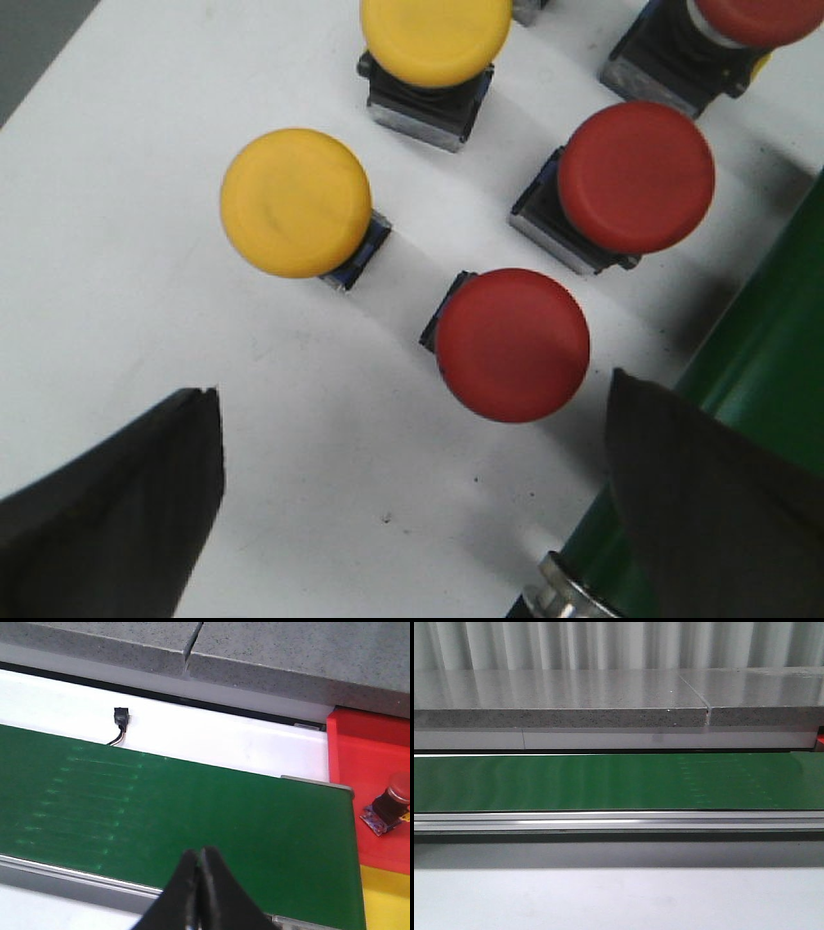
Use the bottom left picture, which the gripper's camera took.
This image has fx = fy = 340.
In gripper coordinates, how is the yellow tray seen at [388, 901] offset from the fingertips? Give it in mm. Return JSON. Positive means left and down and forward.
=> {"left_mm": -194, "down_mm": 173, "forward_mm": 198}
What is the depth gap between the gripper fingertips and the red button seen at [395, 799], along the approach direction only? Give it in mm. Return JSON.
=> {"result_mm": 244}
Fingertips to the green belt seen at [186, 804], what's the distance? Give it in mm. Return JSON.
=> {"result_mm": 224}
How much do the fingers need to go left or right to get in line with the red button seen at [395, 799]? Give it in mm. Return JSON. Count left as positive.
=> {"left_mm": -207}
